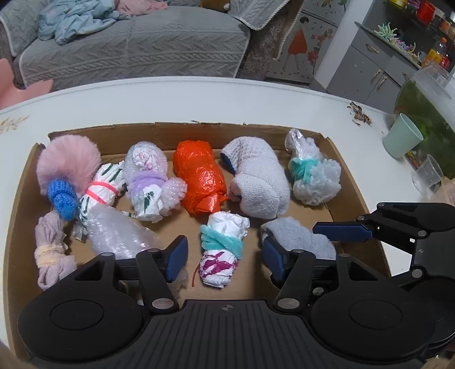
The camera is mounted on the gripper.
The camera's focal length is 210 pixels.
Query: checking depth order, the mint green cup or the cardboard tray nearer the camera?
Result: cardboard tray
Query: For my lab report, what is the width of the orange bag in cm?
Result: 3.2
